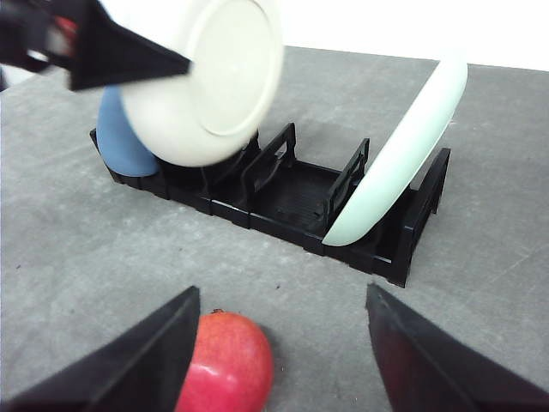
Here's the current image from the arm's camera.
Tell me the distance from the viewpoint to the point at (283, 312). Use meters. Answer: It's 0.354 meters away.
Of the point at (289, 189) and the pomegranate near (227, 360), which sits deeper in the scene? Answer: That would be the point at (289, 189).
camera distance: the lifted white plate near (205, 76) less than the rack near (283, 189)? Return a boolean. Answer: true
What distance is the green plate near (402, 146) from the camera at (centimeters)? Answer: Close to 25.4 centimeters.
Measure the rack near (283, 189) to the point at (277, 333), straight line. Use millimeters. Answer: My estimate is 182 millimeters.
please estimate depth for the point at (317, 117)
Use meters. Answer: Around 0.584 meters.
